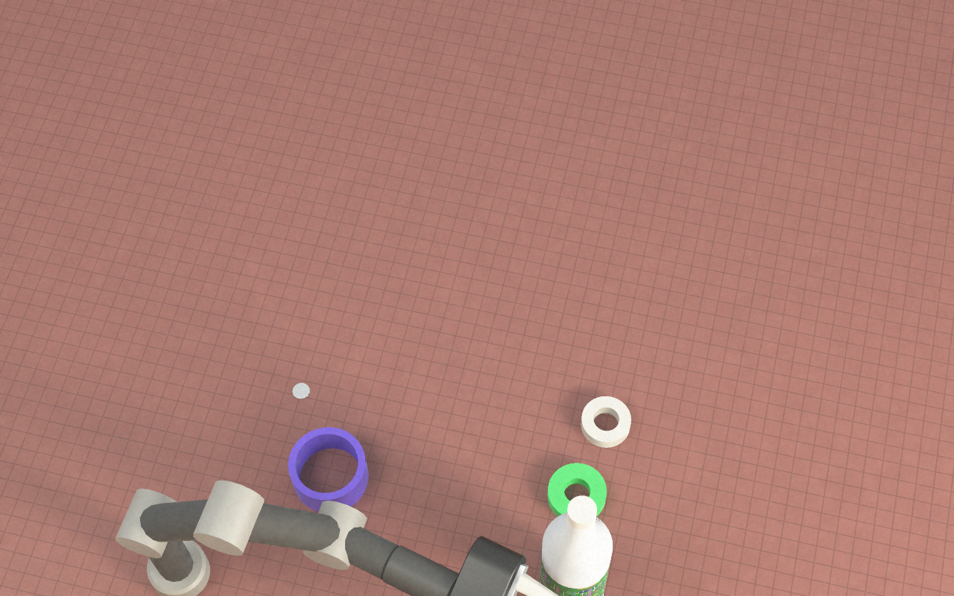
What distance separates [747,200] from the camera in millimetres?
2057

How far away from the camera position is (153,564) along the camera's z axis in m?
1.756

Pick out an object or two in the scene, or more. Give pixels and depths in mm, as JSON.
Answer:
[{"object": "bottle", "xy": [576, 551], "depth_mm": 1605}]

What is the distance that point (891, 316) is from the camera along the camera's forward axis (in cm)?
197.5

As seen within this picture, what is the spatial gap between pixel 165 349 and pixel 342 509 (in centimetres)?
43.4

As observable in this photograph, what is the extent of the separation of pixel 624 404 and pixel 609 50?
554 mm

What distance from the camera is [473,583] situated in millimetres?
1606

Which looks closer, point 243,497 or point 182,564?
point 243,497

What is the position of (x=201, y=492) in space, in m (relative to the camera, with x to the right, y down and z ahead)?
(-0.339, 0.240, 1.881)

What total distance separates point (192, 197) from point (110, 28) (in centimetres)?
31.8

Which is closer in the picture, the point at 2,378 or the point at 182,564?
the point at 182,564

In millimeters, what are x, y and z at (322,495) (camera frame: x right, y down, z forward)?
(-185, 237, 1826)

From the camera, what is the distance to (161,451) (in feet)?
6.254

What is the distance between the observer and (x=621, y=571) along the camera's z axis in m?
1.827

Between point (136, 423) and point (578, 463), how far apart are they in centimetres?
55.9

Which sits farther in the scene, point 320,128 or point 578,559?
point 320,128

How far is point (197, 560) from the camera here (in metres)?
1.805

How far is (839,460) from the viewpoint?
188.7 cm
